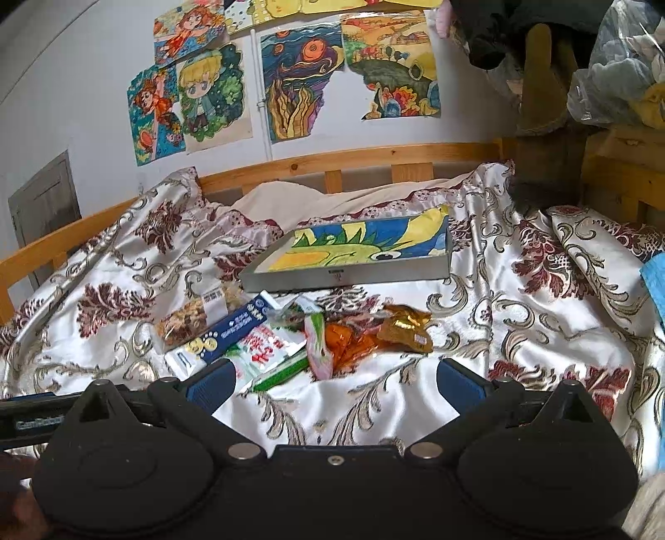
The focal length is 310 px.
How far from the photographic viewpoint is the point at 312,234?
71.6cm

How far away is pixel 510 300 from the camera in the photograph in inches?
14.61

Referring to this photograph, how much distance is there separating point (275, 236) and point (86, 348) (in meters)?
0.51

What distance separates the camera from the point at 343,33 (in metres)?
0.70

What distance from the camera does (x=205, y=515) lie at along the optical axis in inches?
1.46

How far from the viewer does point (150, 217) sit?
637mm

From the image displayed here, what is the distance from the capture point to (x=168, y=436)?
54mm

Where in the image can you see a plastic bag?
[615,62]

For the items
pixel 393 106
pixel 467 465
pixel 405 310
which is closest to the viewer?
pixel 467 465

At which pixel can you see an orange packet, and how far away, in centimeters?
[351,347], 34.8 centimeters

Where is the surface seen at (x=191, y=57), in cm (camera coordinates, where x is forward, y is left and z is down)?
(75.4, 49.4, -78.0)

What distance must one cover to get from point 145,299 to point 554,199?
0.77 meters

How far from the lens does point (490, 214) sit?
546 mm

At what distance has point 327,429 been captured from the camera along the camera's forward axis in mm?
239

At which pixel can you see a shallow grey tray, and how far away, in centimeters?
[349, 276], 46.1 centimeters

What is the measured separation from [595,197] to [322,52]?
814mm

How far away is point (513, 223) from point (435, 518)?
0.54m

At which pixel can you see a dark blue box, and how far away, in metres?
(233, 332), 0.389 metres

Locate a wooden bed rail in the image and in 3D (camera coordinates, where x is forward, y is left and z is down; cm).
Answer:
[353,160], at (81.7, -4.8, -35.2)

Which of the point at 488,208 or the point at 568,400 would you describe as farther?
the point at 488,208

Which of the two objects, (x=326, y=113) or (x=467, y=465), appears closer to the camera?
(x=467, y=465)

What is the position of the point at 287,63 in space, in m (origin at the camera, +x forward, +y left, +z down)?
(0.759, 0.150, -0.678)
